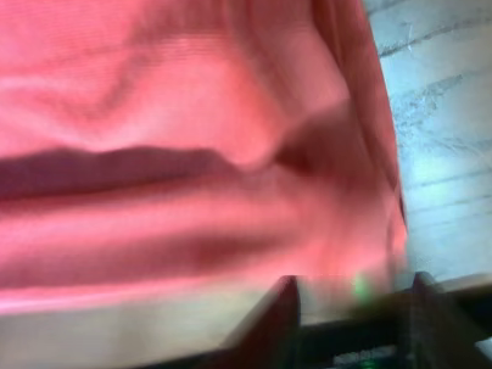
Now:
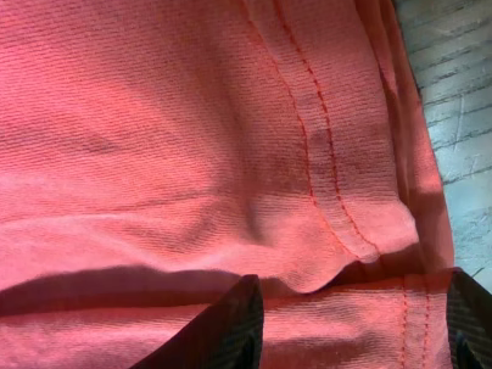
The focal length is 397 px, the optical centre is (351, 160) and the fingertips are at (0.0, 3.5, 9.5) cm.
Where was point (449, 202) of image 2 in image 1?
[388, 79]
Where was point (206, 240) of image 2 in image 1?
[126, 103]
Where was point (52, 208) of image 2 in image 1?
out of view
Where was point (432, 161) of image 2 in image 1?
[366, 24]
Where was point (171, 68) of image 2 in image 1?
out of view
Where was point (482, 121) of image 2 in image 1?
out of view
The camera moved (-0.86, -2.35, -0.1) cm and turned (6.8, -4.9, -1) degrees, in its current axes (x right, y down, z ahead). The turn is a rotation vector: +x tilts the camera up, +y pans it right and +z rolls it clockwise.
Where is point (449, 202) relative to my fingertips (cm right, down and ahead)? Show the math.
Match in image 1: (388, 79)
Lens distortion: small
Without the rotation = (388, 79) rotated by (-6.8, 4.9, 1) degrees = (423, 127)
Disparity in y = 127 − 202 = -75 px
Pixels from centre = 127 − 160 = -33 px
Depth = (focal length × move down − pixels from centre × move ahead) ÷ disparity = (397 × (-2.35) − (-33) × (-0.1)) ÷ (-75) = (-932.95 − 3.3) ÷ (-75) = -936.25 ÷ (-75) = 12.5 cm
Right of the camera = (x − centre x) × depth ÷ focal length = (449 − 351) × 12.5 ÷ 397 = 3.1 cm
Down from the camera = (y − centre y) × depth ÷ focal length = (202 − 160) × 12.5 ÷ 397 = 1.3 cm
Offset = (right, down, depth) − fingertips = (3.1, 1.3, 12.5) − (0.0, 3.5, 9.5) = (3.1, -2.2, 3.0) cm
Between the fingers? no
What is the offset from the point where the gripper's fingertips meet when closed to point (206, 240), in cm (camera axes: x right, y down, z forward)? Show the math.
Match in image 1: (126, 103)
Lens distortion: small
Without the rotation = (126, 103) rotated by (-6.8, 4.9, 1) degrees = (171, 149)
Disparity in y = 149 − 240 = -91 px
Pixels from centre = 149 − 160 = -11 px
Depth = (focal length × move down − pixels from centre × move ahead) ÷ disparity = (397 × (-2.35) − (-11) × (-0.1)) ÷ (-91) = (-932.95 − 1.1) ÷ (-91) = -934.05 ÷ (-91) = 10.3 cm
Right of the camera = (x − centre x) × depth ÷ focal length = (206 − 351) × 10.3 ÷ 397 = -3.8 cm
Down from the camera = (y − centre y) × depth ÷ focal length = (240 − 160) × 10.3 ÷ 397 = 2.1 cm
Offset = (right, down, depth) − fingertips = (-3.8, 2.1, 10.3) − (0.0, 3.5, 9.5) = (-3.8, -1.4, 0.8) cm
Between the fingers? maybe
